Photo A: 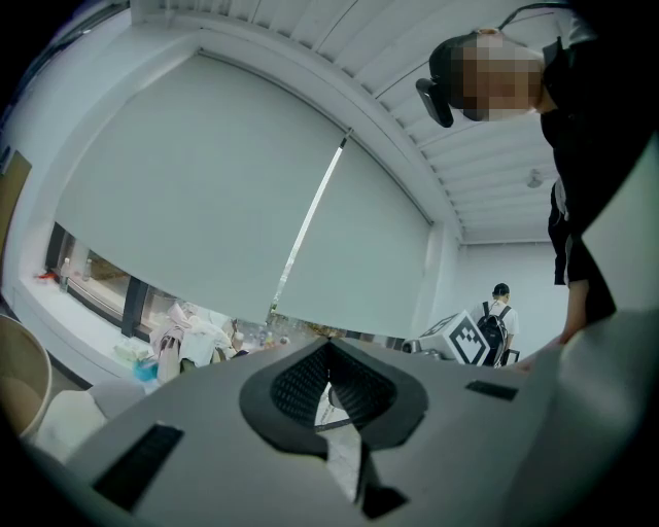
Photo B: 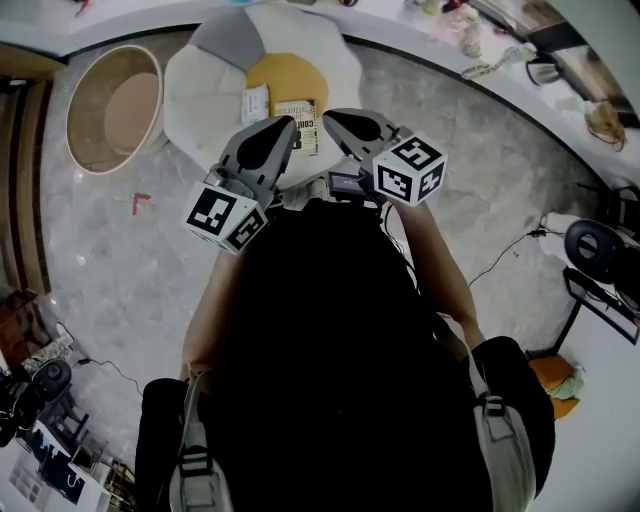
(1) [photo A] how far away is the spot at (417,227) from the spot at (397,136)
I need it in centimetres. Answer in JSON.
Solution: {"answer_cm": 119.4}
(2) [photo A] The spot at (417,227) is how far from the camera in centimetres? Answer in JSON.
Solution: {"answer_cm": 196.3}
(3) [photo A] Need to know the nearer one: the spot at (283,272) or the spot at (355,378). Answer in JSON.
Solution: {"answer": "spot at (355,378)"}
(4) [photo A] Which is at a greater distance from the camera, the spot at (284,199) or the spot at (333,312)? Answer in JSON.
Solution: {"answer": "spot at (333,312)"}
